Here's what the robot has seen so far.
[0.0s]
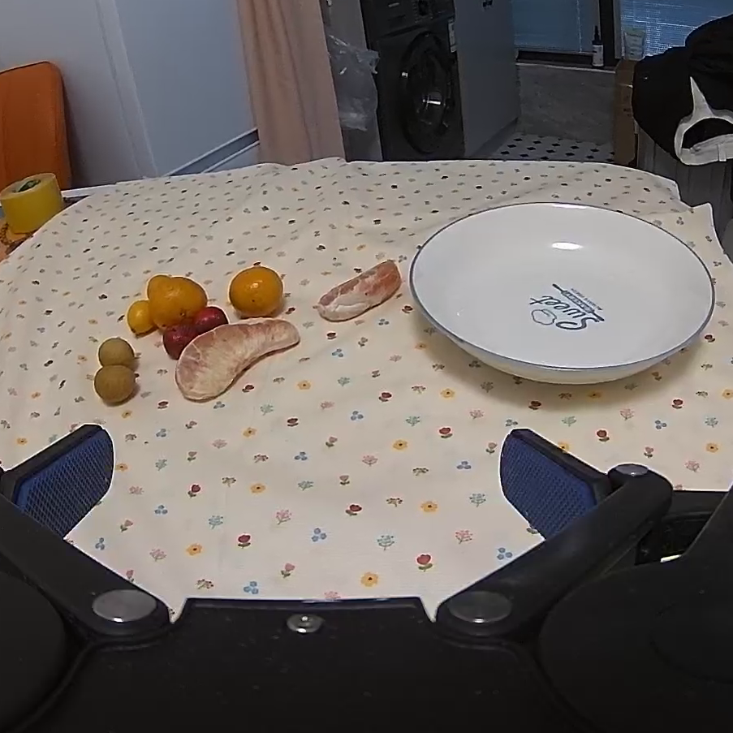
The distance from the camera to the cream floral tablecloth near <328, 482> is 12.2 inches.
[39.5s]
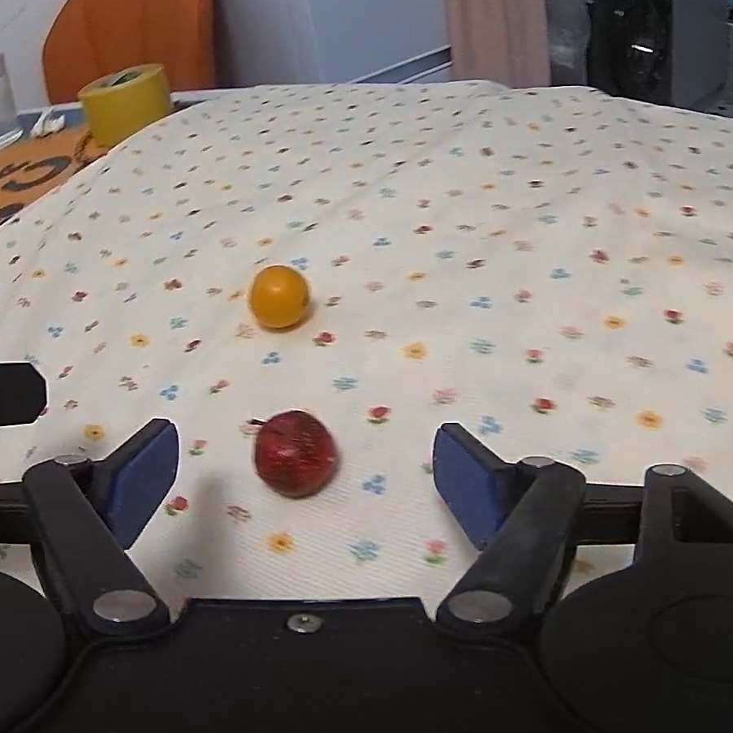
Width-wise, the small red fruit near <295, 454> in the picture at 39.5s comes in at 1.0 inches.
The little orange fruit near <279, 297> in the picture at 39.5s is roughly 1.0 inches across.
